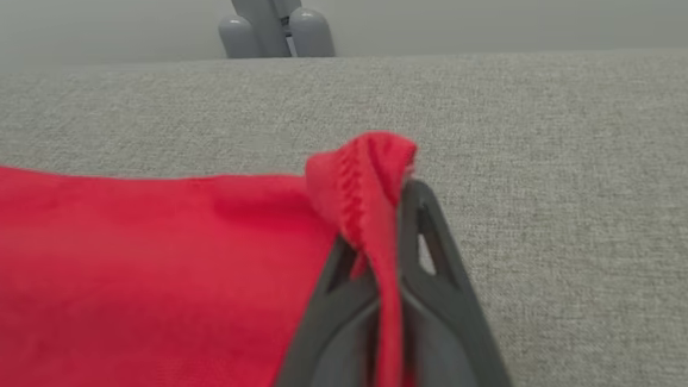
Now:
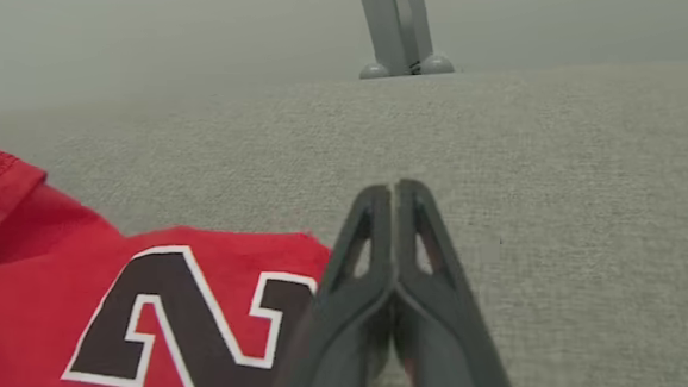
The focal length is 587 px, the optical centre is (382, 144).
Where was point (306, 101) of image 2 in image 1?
[32, 105]
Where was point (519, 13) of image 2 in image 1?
out of view
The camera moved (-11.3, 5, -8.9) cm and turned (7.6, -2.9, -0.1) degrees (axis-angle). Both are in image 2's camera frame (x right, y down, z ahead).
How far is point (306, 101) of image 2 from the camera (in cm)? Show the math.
Match in image 1: (32, 105)
Lens distortion: small
With the camera's turn undone = (32, 105) rotated by (-7.6, 2.9, 0.1) degrees = (71, 182)
Disparity in x = 71 - 306 = -235 px
Pixels from centre = 71 - 382 = -311 px
Depth = (focal length * move right - pixels from centre * move ahead) / disparity = (587 * (-11.3) - (-311) * (-8.9)) / (-235) = (-6633.1 - 2767.9) / (-235) = -9401 / (-235) = 40.0 cm
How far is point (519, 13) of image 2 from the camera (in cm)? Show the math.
Match in image 1: out of view, so can't triangulate
Depth by eye ≈ 65.0 cm
